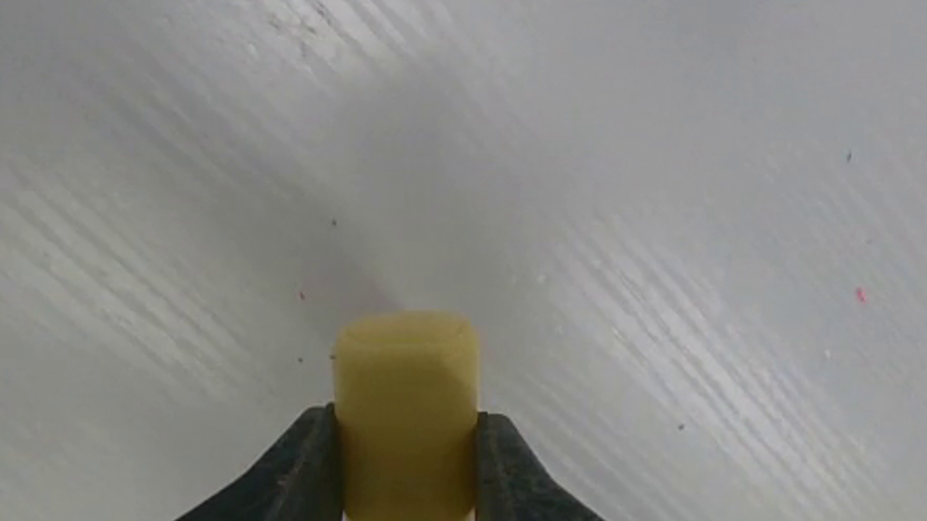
Distance, please: fingertips to the stubby pale yellow plastic cap at 406,396.
Answer:
The gap between the jaw tips and the stubby pale yellow plastic cap at 406,396 is about 1.7 centimetres.
